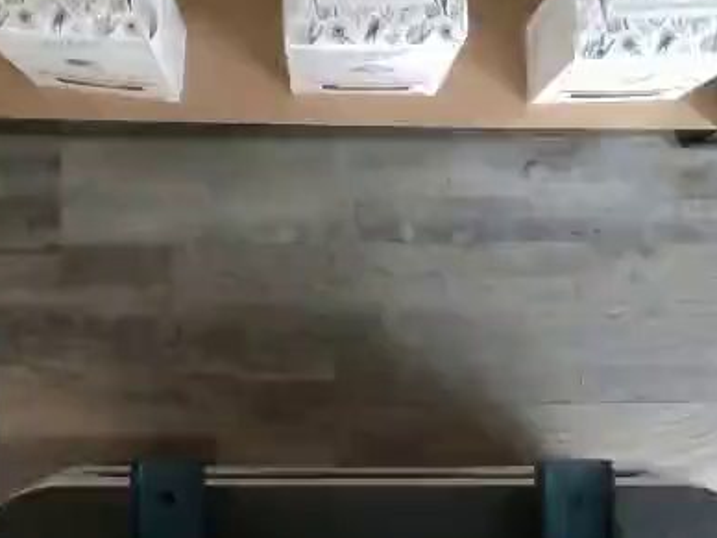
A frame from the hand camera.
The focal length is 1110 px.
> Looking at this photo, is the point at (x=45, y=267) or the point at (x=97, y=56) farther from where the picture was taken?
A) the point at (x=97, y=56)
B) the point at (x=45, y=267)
B) the point at (x=45, y=267)
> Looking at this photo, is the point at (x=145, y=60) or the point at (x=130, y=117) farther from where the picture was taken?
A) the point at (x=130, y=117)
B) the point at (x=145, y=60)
A) the point at (x=130, y=117)
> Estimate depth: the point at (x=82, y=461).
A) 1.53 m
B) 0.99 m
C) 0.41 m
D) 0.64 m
B) 0.99 m
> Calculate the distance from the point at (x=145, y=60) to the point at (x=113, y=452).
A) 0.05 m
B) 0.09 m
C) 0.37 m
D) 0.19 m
C) 0.37 m
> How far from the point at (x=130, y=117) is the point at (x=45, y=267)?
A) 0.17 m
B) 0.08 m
A) 0.17 m
